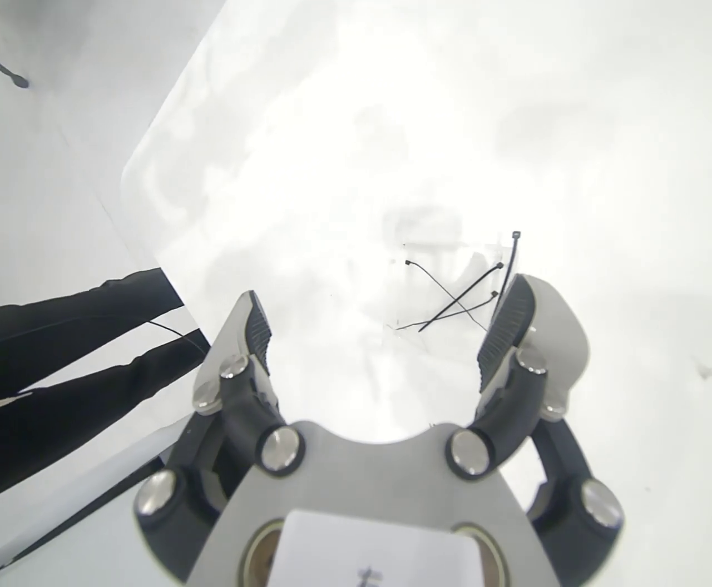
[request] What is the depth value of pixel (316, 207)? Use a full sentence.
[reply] The distance from the camera to pixel (316, 207) is 10.1 inches.
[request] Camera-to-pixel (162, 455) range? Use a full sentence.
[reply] Pixel (162, 455) lies at roughly 13.8 inches from the camera.
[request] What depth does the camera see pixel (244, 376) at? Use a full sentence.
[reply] Measured from the camera, pixel (244, 376) is 3.1 inches away.
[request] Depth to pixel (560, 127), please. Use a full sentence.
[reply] The distance between the camera and pixel (560, 127) comes out to 7.3 inches.
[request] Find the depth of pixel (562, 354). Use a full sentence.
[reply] Looking through the camera, pixel (562, 354) is about 3.1 inches away.
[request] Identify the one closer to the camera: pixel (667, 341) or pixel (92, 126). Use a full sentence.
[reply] Looking at pixel (667, 341) and pixel (92, 126), the camera sits closer to pixel (667, 341).
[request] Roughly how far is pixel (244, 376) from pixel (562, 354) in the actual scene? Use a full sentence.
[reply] The actual distance between pixel (244, 376) and pixel (562, 354) is close to 4.0 inches.
